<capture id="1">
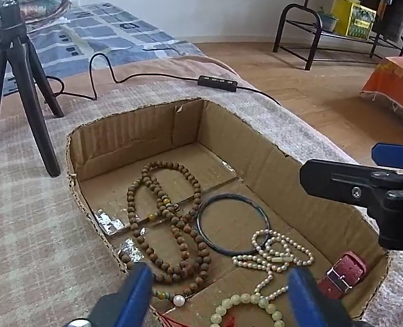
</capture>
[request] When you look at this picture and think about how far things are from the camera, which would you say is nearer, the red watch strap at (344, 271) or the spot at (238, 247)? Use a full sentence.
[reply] Of the red watch strap at (344, 271) and the spot at (238, 247), the camera is closer to the red watch strap at (344, 271).
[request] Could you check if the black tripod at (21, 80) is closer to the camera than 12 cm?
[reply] Nope.
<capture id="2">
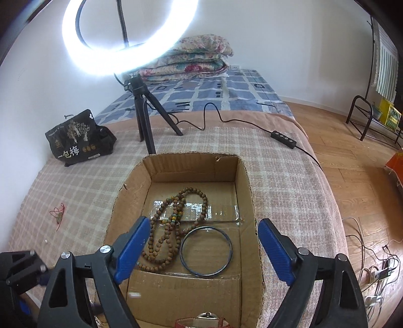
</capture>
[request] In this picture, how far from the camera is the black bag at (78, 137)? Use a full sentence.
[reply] The range from the camera to the black bag at (78, 137) is 32 cm.
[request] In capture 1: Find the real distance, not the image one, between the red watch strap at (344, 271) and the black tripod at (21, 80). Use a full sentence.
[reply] The distance from the red watch strap at (344, 271) to the black tripod at (21, 80) is 35 cm.
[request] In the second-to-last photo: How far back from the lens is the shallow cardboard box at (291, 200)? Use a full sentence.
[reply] In camera coordinates, the shallow cardboard box at (291, 200) has a depth of 27 cm.
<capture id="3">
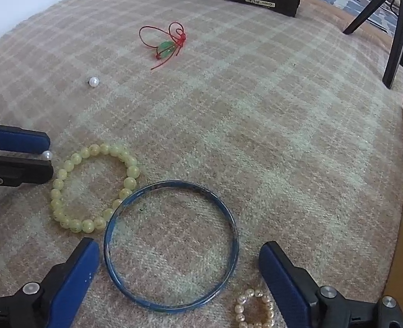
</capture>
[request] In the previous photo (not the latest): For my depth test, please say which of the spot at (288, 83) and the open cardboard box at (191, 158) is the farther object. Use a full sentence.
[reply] Checking the spot at (288, 83) against the open cardboard box at (191, 158), the farther from the camera turns out to be the spot at (288, 83).
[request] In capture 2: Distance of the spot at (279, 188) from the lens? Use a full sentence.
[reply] The spot at (279, 188) lies at roughly 25 cm from the camera.
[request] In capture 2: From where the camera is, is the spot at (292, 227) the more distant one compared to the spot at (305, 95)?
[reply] Nope.
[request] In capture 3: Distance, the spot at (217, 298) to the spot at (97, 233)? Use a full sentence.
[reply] Between the spot at (217, 298) and the spot at (97, 233), the distance is 7 cm.
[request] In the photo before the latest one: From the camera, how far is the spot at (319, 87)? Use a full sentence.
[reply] In camera coordinates, the spot at (319, 87) has a depth of 108 cm.
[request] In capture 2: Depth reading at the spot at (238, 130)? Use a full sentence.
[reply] From where the picture was taken, the spot at (238, 130) is about 38 cm away.
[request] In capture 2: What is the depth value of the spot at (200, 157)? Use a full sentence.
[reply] The photo places the spot at (200, 157) at a depth of 24 cm.
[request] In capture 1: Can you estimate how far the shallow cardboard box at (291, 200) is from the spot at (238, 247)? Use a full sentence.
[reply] The estimated distance from the shallow cardboard box at (291, 200) to the spot at (238, 247) is 7 cm.
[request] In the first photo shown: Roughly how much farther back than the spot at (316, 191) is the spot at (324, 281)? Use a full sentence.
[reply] The front-to-back separation from the spot at (316, 191) back to the spot at (324, 281) is 3 cm.
